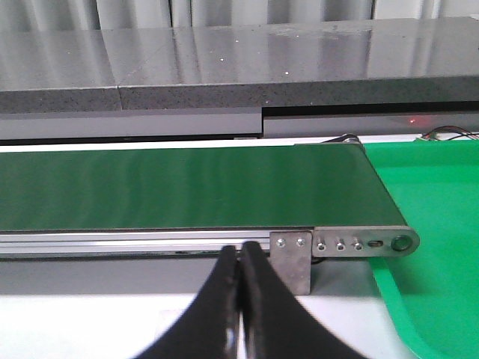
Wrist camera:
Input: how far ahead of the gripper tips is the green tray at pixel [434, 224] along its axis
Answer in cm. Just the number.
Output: 25.1
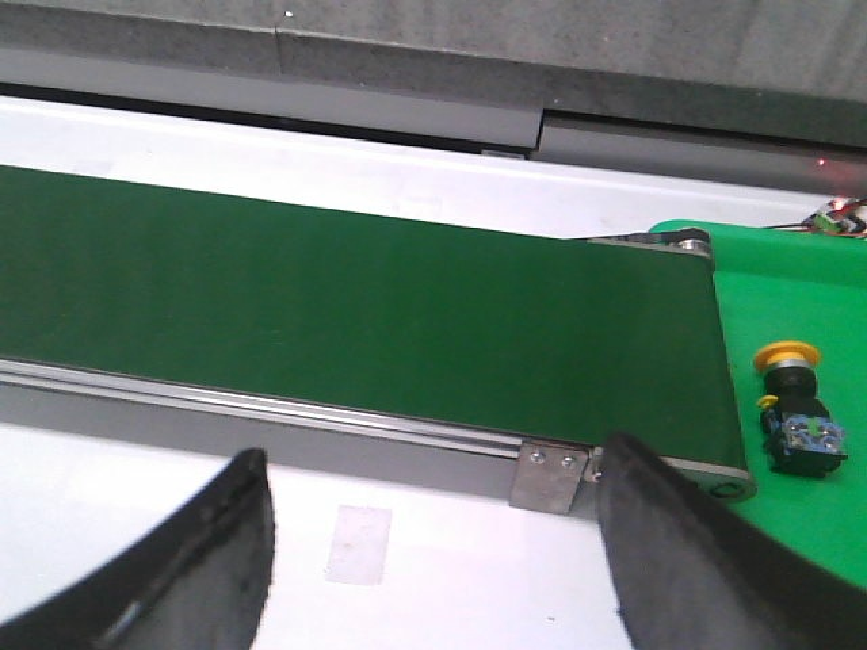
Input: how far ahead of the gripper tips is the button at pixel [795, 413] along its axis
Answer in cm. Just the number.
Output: 25.0
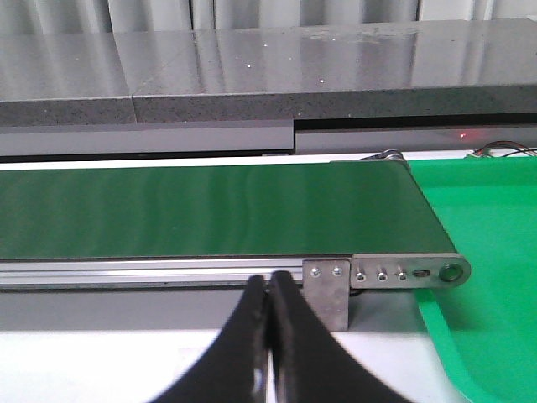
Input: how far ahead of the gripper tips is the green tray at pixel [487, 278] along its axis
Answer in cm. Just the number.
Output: 21.3
